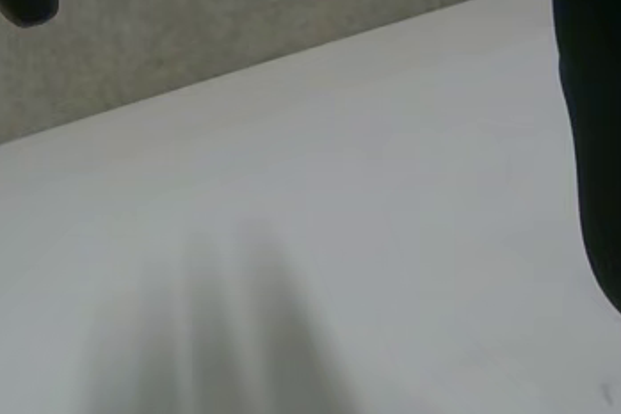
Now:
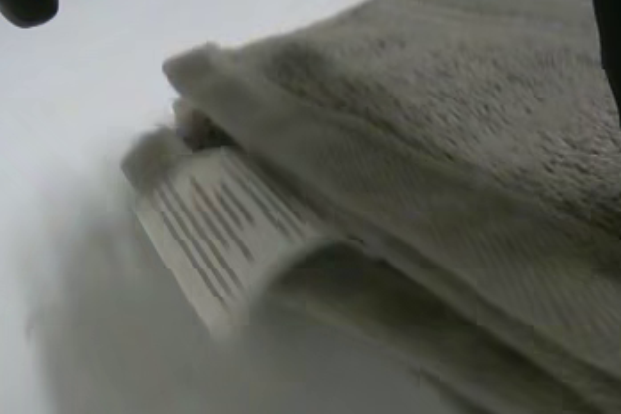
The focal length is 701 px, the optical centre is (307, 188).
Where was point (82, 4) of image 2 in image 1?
[445, 82]
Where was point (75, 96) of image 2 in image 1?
[493, 175]
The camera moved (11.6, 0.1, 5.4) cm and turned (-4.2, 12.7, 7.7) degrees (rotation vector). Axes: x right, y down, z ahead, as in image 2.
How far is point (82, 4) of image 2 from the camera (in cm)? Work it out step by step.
In image 1: (445, 82)
Lens distortion: small
With the camera's turn undone = (445, 82) rotated by (4.2, -12.7, -7.7) degrees = (270, 24)
Disparity in x = 270 - 82 = 188 px
Pixels from centre = 270 - 307 = -37 px
Depth = (focal length × move right - pixels from centre × move ahead) / disparity = (701 × 11.6 - (-37) × 5.4) / 188 = (8131.6 - (-199.8)) / 188 = 8331.4 / 188 = 44.3 cm
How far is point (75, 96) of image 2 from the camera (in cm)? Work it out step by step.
In image 1: (493, 175)
Lens distortion: small
With the camera's turn undone = (493, 175) rotated by (4.2, -12.7, -7.7) degrees = (328, 111)
Disparity in x = 328 - 75 = 253 px
Pixels from centre = 328 - 307 = 21 px
Depth = (focal length × move right - pixels from centre × move ahead) / disparity = (701 × 11.6 - 21 × 5.4) / 253 = (8131.6 - 113.4) / 253 = 8018.2 / 253 = 31.7 cm
